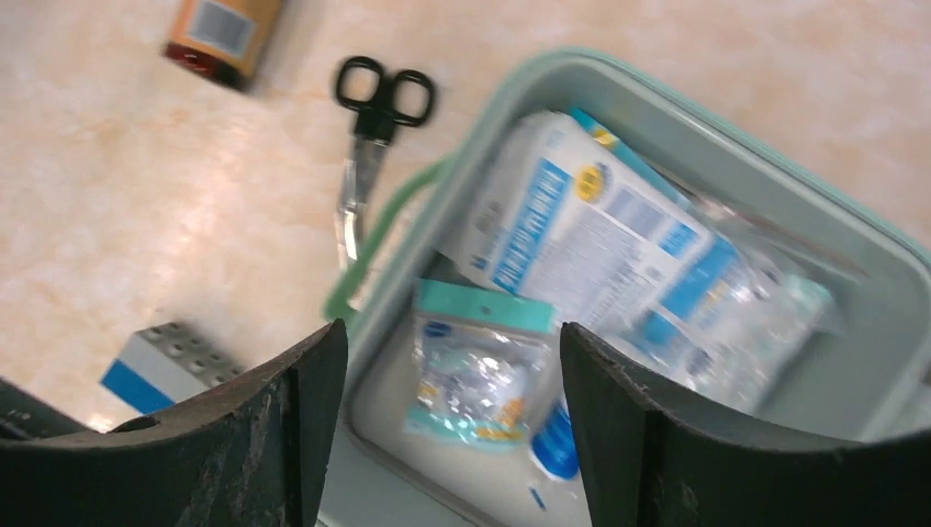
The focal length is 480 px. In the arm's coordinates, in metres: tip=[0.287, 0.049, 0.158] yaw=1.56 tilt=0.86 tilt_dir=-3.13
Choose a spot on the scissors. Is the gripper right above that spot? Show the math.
Scissors: pixel (371, 132)
Where the gripper would land: (462, 301)
Offset right in the picture ≈ -0.056 m
Offset up in the picture ≈ 0.100 m
Picture right, in the arm's axes = (cos(yaw), sin(yaw)) = (cos(1.56), sin(1.56)) = (0.011, 1.000)
Picture up, in the arm's axes = (-sin(yaw), cos(yaw)) = (-1.000, 0.011)
Move = offset right × picture right + offset up × picture up = -0.056 × (0.011, 1.000) + 0.100 × (-1.000, 0.011) = (-0.101, -0.055) m
New position = tip + move = (0.287, 0.049) + (-0.101, -0.055) = (0.186, -0.006) m
Distance to move = √((-0.101)² + (-0.055)²) = 0.115 m
Lined up (within 0.02 m)? 0.115 ≥ 0.02, so no
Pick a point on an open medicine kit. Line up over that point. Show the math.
Open medicine kit: pixel (747, 148)
Where the gripper would land: (462, 301)
Offset right in the picture ≈ 0.123 m
Offset up in the picture ≈ 0.071 m
Picture right, in the arm's axes = (cos(yaw), sin(yaw)) = (cos(1.56), sin(1.56)) = (0.011, 1.000)
Picture up, in the arm's axes = (-sin(yaw), cos(yaw)) = (-1.000, 0.011)
Move = offset right × picture right + offset up × picture up = 0.123 × (0.011, 1.000) + 0.071 × (-1.000, 0.011) = (-0.070, 0.124) m
New position = tip + move = (0.287, 0.049) + (-0.070, 0.124) = (0.217, 0.173) m
Distance to move = √((-0.070)² + 0.124²) = 0.142 m
Lined up already (within 0.02 m)? 0.142 ≥ 0.02, so no
